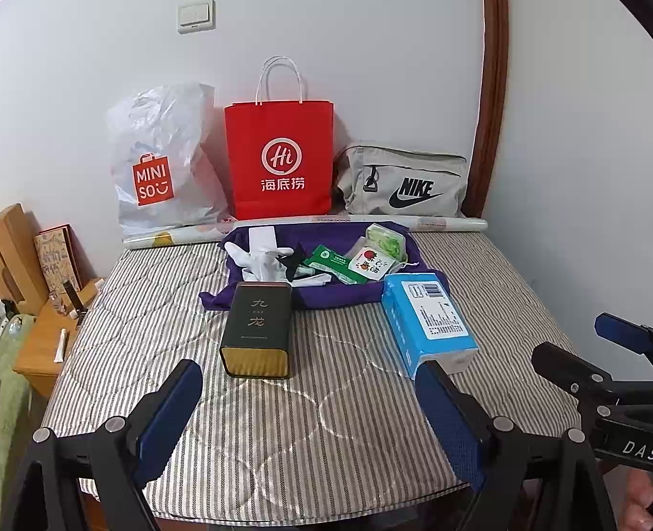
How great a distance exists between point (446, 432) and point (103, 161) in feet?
2.84

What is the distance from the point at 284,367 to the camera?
33.0 centimetres

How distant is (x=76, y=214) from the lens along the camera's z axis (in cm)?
62.0

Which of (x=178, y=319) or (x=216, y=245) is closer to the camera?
(x=178, y=319)

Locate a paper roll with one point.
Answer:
[447, 224]

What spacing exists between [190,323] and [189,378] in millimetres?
356

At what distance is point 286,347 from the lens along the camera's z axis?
31.5cm

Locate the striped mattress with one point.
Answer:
(266, 405)

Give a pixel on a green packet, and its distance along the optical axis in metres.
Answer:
(335, 264), 0.523 metres

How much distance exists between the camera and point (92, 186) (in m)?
0.60

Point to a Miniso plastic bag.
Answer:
(161,161)

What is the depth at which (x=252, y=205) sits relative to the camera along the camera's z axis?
649mm

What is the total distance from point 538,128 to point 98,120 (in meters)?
1.14

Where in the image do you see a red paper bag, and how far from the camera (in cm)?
(283,156), 59.5 cm

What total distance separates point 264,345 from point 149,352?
0.20 meters

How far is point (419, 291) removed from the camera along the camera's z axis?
0.41 m

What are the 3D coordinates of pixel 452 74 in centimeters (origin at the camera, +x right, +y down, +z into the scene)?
(36.4, -54.6, 65.0)

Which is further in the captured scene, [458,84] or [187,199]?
[458,84]

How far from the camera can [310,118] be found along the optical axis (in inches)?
22.10

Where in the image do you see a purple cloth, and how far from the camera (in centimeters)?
(342, 292), 44.2 centimeters

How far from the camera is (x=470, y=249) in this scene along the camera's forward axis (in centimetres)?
64.3

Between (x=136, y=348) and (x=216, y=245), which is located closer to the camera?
(x=136, y=348)

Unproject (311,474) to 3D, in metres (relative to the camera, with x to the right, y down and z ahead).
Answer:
(-0.013, 0.216, 0.247)
